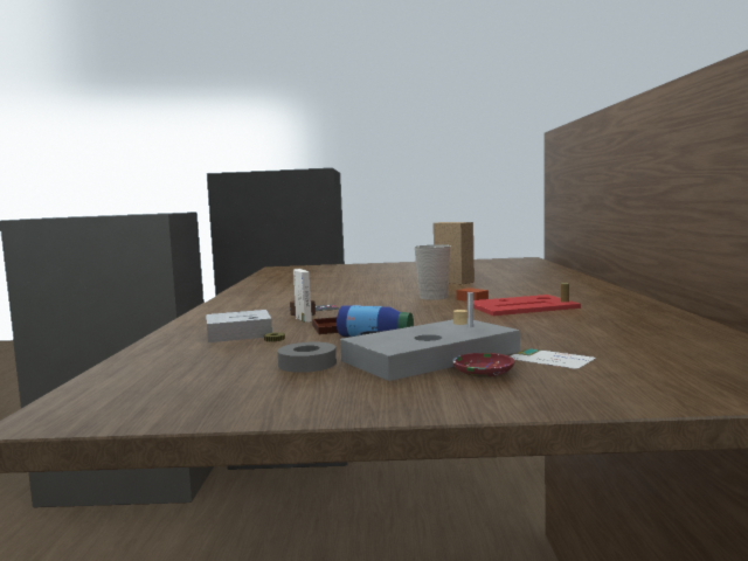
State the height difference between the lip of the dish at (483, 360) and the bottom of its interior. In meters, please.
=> 0.010 m
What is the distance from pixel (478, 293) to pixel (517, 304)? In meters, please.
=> 0.090 m
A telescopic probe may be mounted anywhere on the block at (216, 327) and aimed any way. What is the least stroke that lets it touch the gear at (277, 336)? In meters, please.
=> 0.006 m
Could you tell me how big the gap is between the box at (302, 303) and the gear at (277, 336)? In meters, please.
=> 0.104 m
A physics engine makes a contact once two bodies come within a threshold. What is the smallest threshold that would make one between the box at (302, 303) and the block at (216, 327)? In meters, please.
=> 0.060 m
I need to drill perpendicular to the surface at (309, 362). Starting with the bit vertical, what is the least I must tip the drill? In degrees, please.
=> 90 degrees
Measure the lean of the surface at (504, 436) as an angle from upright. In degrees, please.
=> 0 degrees
